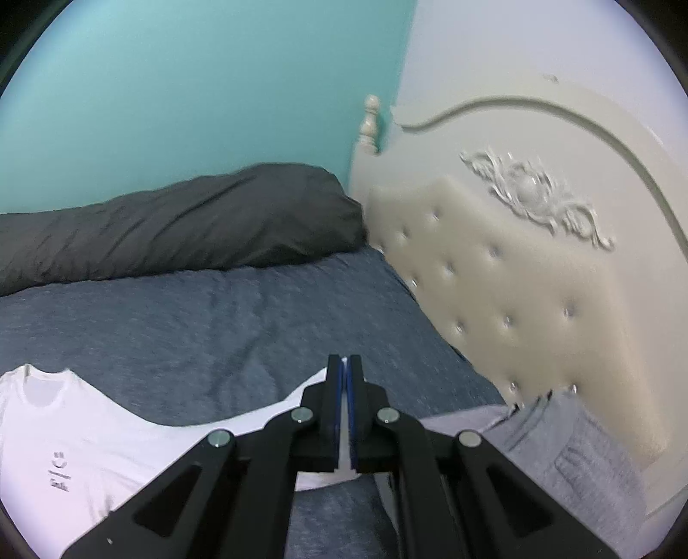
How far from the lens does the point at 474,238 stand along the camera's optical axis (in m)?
0.489

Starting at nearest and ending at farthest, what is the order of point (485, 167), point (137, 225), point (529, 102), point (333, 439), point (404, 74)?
point (333, 439) → point (529, 102) → point (485, 167) → point (137, 225) → point (404, 74)

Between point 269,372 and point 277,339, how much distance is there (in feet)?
0.287

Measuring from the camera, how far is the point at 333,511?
272 mm

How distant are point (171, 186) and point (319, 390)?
0.887 m

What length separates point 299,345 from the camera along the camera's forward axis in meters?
0.531

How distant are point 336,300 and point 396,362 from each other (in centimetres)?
22.1

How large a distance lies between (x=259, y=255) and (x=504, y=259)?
0.591m

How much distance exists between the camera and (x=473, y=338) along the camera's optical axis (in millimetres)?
515

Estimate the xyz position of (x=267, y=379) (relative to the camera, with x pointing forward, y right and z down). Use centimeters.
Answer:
(44.7, -13.5, 15.4)

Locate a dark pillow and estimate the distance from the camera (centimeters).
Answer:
[171,224], 58.6 centimeters

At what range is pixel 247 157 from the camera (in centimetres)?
77.8

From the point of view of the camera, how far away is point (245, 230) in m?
0.649

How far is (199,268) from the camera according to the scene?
2.153ft

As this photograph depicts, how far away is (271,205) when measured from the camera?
66.4cm

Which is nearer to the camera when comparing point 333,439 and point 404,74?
point 333,439

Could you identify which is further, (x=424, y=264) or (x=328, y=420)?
(x=424, y=264)

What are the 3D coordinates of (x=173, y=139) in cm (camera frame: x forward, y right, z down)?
(63.1, -55.3, -50.7)

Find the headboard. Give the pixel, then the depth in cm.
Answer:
(508, 275), 42.3 cm
